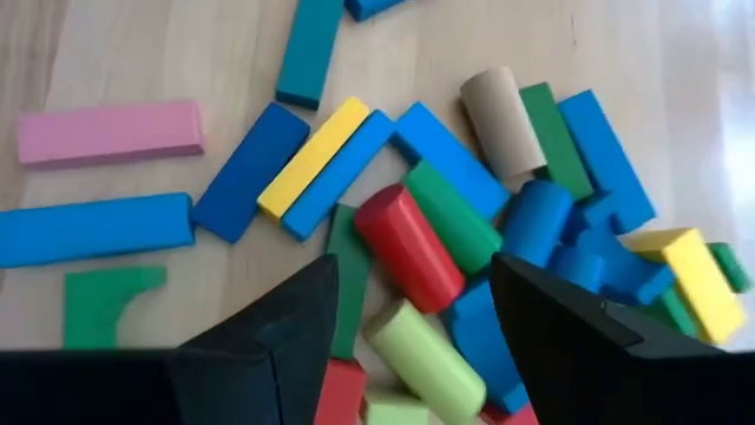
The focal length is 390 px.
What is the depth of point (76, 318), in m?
0.151
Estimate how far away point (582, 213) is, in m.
0.212
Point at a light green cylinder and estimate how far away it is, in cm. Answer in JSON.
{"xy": [426, 361], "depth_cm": 17.9}
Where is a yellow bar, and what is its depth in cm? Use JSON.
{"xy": [314, 158], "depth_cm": 18.9}
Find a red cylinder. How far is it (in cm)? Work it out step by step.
Position in the image: (411, 246)
Edge pixels: (373, 196), (445, 307)
Size in the image = √((445 - 373)² + (307 - 196)²) = 132 px
Real size ≈ 6.4 cm
Depth = focal length · real size / size in the image = 390 · 6.4 / 132 = 18.9 cm
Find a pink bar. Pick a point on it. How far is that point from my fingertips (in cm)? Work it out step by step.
Where the fingertips would meet: pixel (413, 278), depth ≈ 10.9 cm
Pink bar: pixel (109, 131), depth ≈ 17.9 cm
Forward = object depth - fingertip depth = 17.9 - 10.9 = 7.0 cm
Right of the fingertips ≈ -13.7 cm
Down from the fingertips ≈ -5.7 cm
Distance = √(forward² + right² + down²) = √(7.0² + (-13.7)² + (-5.7)²) = 16.4 cm
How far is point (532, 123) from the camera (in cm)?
23.0
